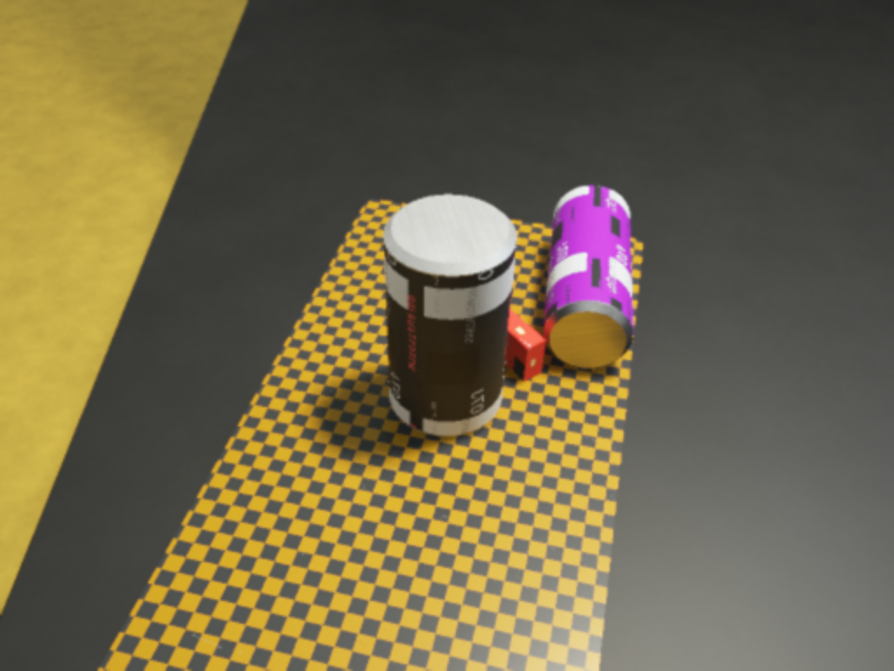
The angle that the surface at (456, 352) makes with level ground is 90 deg.
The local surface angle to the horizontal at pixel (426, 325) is 90 deg.
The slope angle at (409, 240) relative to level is 1 deg.
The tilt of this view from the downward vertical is 48 deg.
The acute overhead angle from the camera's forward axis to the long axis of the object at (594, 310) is 7 deg.
